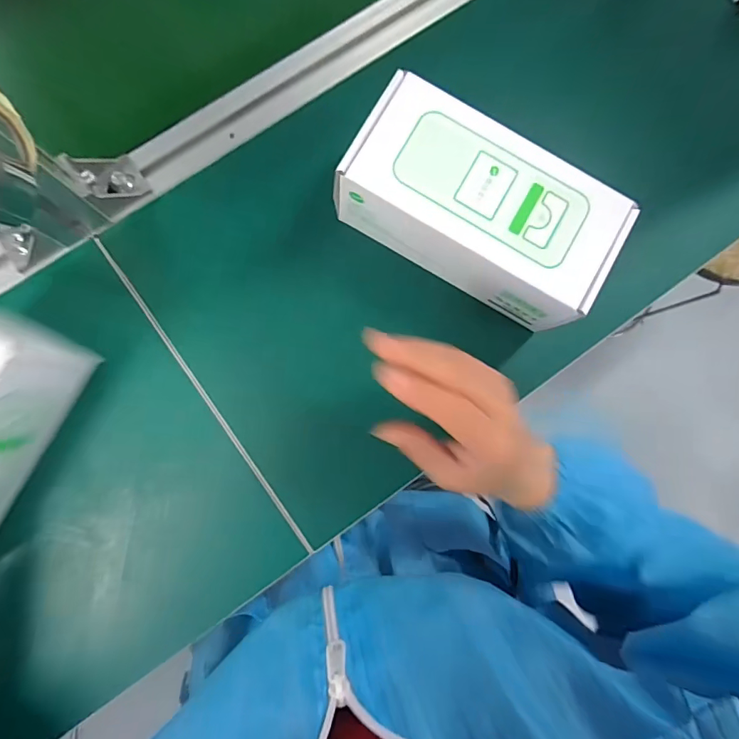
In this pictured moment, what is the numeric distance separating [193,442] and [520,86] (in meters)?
0.421

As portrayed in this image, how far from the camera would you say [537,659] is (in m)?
0.226

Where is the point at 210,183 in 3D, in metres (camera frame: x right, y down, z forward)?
(-0.127, -0.148, 0.366)

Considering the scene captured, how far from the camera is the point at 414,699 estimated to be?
8.73 inches

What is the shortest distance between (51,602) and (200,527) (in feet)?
0.384

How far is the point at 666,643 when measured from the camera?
25.0 cm

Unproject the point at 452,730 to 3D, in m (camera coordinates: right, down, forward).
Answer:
(0.037, 0.161, 0.209)

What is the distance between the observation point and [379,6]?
39.2 centimetres

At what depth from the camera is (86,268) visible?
35.3 centimetres

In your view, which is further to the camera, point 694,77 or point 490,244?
point 694,77

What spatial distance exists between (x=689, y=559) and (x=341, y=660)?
255 millimetres

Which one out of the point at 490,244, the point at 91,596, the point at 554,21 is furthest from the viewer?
the point at 554,21

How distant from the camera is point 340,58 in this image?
0.382m

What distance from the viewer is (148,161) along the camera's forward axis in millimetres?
366

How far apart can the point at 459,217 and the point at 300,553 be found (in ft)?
0.876

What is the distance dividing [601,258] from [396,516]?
0.969 feet

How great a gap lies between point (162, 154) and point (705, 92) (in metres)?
0.478

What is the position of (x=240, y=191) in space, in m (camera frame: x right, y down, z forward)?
(-0.102, -0.142, 0.365)

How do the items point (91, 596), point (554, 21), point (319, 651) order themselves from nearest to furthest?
1. point (319, 651)
2. point (91, 596)
3. point (554, 21)

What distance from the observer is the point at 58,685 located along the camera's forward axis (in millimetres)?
336

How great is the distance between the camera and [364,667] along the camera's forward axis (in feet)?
0.784

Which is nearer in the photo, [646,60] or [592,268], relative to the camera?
[592,268]
